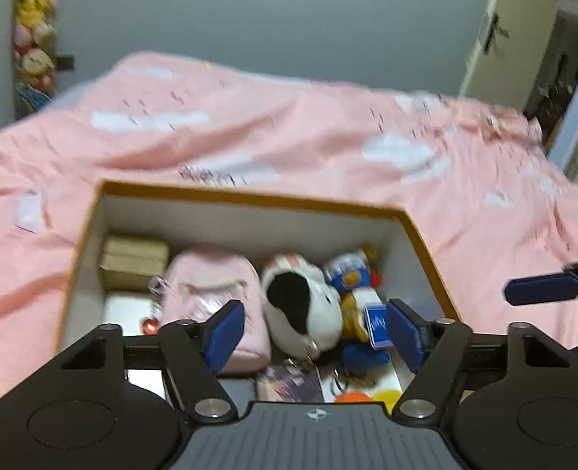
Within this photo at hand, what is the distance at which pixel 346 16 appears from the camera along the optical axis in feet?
5.29

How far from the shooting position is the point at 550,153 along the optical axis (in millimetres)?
2773

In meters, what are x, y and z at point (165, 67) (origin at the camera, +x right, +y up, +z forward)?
(-0.366, 0.480, 0.886)

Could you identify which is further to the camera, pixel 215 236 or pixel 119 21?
pixel 119 21

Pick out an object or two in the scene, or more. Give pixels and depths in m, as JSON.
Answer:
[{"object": "pink pouch", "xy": [212, 285], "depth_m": 0.288}, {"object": "blue-and-white duck plush", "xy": [352, 275], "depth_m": 0.326}, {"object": "tan small box", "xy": [135, 261], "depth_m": 0.281}, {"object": "open cardboard box", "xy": [249, 197], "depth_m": 0.301}, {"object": "pink bedspread", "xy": [268, 131], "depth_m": 0.559}, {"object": "black-and-white plush", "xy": [300, 299], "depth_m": 0.278}]

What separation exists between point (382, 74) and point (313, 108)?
1.46 m

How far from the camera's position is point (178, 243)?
323 millimetres

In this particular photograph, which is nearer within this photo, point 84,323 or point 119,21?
point 84,323

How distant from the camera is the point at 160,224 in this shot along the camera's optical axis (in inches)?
11.98

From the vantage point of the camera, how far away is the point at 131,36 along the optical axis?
1.50m

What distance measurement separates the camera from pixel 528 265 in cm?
33.6

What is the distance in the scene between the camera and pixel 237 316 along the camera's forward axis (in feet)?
0.42

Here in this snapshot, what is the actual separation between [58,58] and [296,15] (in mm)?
1369

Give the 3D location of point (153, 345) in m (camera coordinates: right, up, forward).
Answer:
(-0.039, -0.031, 0.091)

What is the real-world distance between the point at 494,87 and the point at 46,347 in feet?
7.73

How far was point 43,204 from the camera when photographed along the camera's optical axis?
0.32 metres

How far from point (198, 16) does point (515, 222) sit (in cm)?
173.8

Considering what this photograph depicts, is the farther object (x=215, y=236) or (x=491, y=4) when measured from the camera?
(x=491, y=4)
